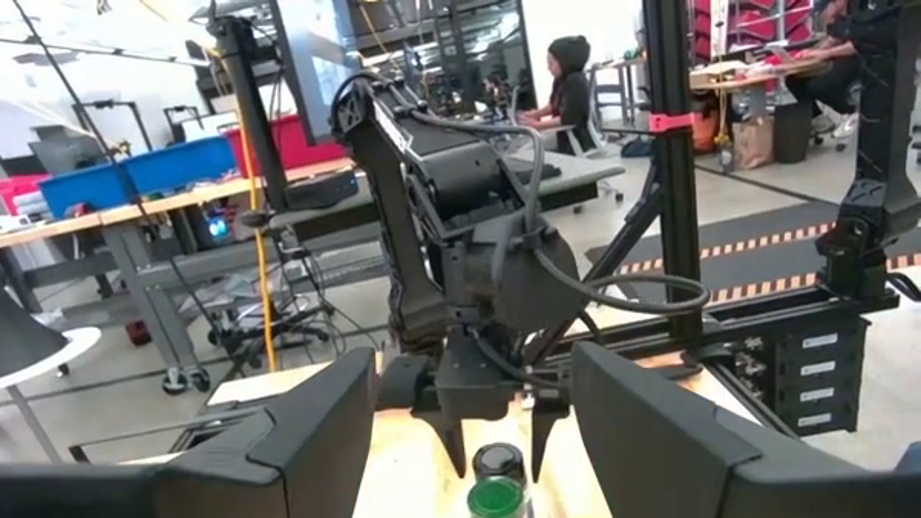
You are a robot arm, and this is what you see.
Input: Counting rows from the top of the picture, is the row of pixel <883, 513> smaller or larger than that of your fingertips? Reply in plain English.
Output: The row number is larger for pixel <883, 513>.
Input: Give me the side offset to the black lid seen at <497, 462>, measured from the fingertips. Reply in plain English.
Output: Around 42 millimeters right.
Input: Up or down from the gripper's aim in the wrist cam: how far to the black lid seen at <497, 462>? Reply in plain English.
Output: 230 millimeters down.
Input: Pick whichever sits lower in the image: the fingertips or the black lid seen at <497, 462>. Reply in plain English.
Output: In the image, the black lid seen at <497, 462> appears lower than the fingertips.
